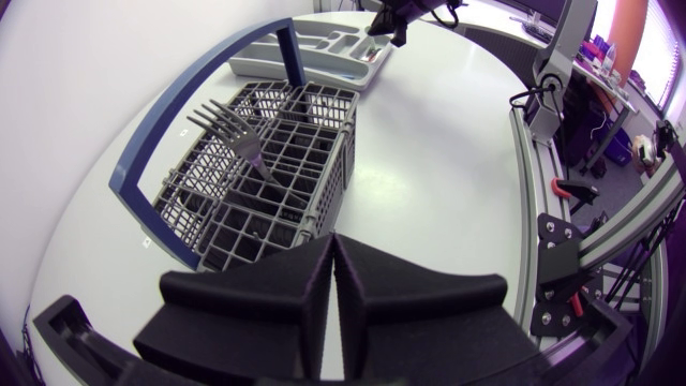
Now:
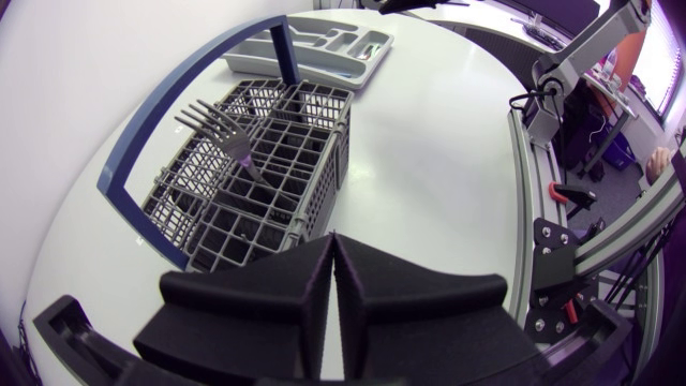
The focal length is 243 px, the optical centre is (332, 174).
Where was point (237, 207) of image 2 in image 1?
[248, 206]
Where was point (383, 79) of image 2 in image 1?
[385, 80]
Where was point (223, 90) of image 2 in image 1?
[228, 93]
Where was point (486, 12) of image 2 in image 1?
[485, 11]
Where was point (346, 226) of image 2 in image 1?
[353, 225]
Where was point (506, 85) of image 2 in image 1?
[507, 84]
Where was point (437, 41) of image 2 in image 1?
[438, 41]
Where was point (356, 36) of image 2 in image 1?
[358, 39]
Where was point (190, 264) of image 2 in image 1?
[201, 263]
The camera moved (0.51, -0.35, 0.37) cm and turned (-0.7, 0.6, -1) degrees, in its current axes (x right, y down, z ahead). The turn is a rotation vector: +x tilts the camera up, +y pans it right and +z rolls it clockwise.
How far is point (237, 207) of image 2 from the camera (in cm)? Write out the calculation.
Match in image 1: (248, 206)
Lens distortion: small
Corrected for the turn = (248, 206) rotated by (0.7, -0.6, 1) degrees = (245, 202)
Shift in x = 245 − 237 = 8 px, too small to triangulate
Depth ≈ 17.5 cm
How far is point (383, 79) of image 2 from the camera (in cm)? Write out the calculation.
Match in image 1: (385, 80)
Lens distortion: too large to triangulate
Depth ≈ 47.4 cm
